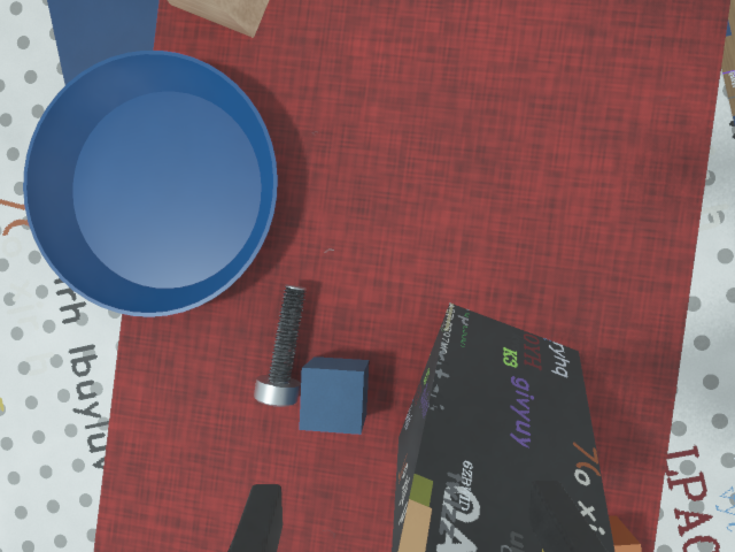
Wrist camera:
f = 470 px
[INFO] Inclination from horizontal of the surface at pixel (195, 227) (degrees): 0
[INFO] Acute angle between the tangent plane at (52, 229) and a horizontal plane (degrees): 56
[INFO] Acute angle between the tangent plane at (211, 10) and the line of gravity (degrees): 0
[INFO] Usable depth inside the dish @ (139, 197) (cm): 2
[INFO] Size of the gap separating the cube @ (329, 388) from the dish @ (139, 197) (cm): 5
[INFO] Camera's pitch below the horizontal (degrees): 85
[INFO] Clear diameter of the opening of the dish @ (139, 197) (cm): 13
